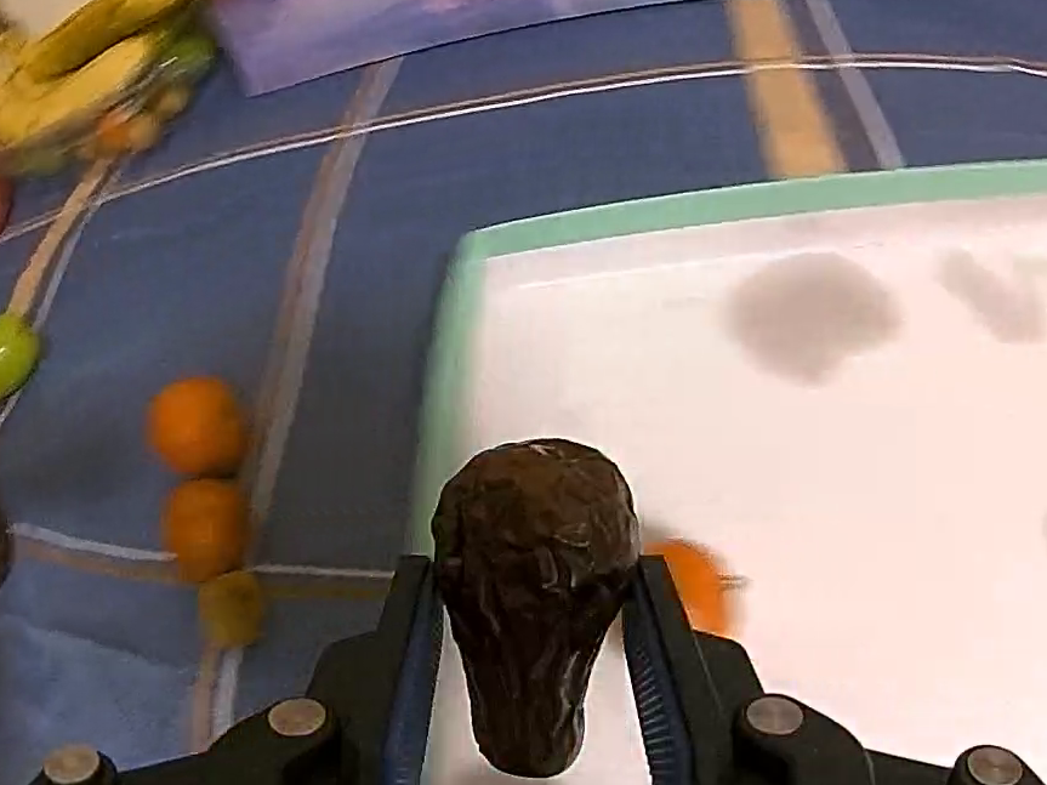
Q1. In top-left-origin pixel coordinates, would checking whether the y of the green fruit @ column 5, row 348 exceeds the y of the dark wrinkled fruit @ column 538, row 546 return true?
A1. no

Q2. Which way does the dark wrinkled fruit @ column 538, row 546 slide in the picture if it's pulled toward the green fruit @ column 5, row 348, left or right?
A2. left

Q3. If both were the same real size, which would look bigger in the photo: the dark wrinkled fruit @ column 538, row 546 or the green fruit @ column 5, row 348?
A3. the dark wrinkled fruit

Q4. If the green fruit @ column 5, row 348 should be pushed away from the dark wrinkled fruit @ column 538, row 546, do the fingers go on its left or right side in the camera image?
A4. right

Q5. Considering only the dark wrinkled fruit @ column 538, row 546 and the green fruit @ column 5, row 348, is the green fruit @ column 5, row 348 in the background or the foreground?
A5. the background

